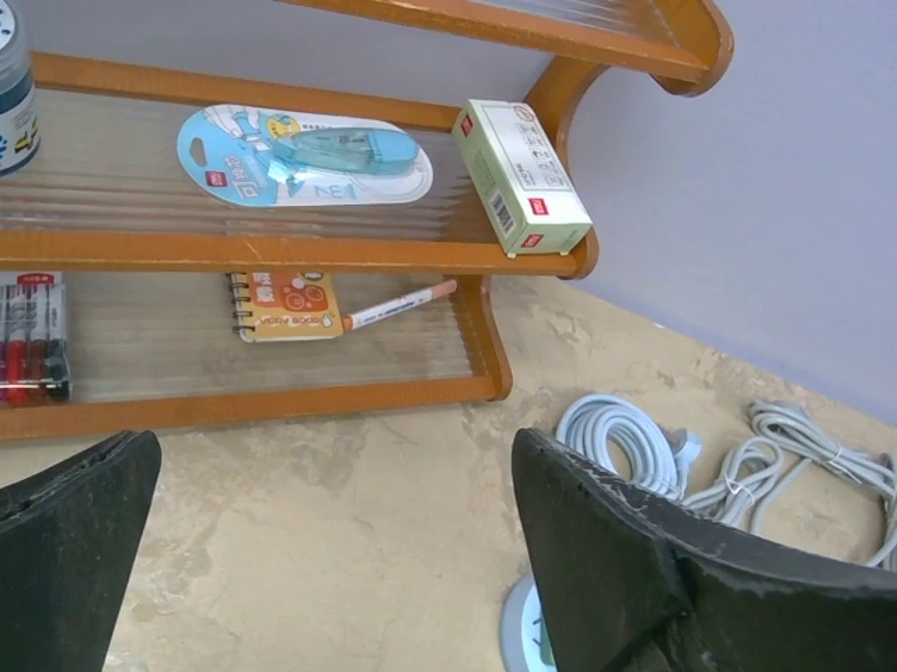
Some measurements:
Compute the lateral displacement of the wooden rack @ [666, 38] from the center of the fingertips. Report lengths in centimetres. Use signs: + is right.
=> +18.3
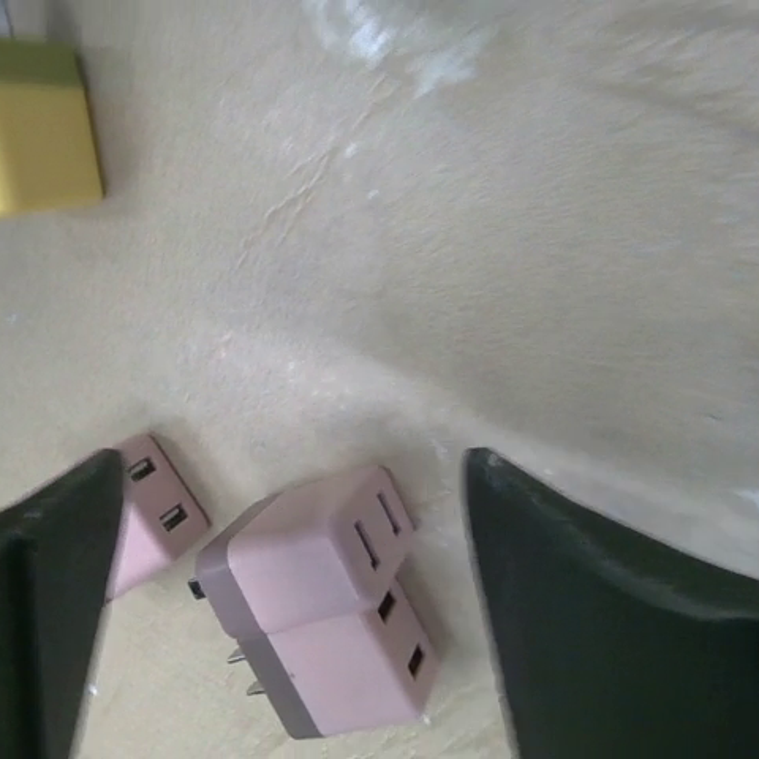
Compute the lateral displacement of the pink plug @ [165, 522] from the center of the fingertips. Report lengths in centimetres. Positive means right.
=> -4.1
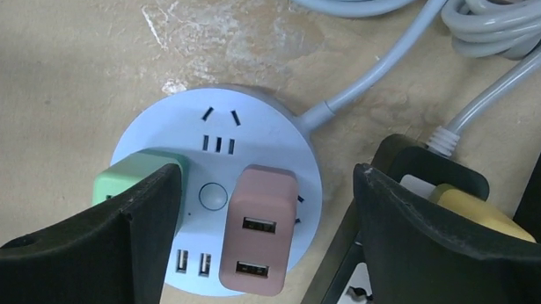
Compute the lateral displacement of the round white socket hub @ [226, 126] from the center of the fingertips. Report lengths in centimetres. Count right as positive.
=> -2.0
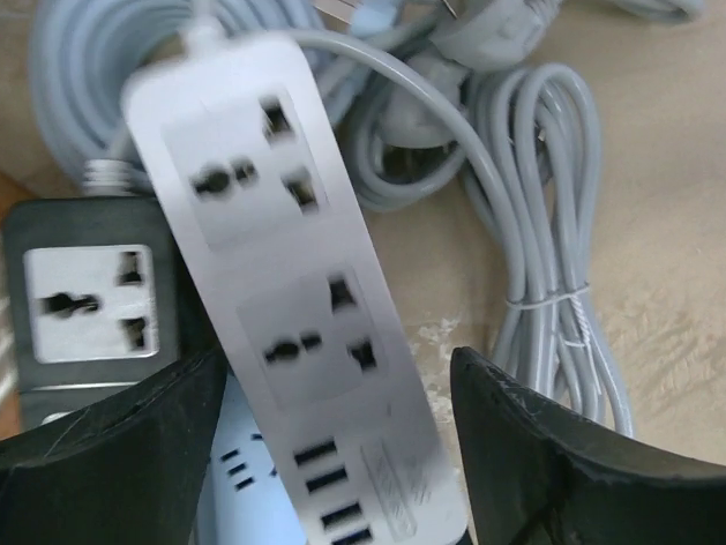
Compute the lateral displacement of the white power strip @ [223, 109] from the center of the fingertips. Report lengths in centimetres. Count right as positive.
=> -2.7
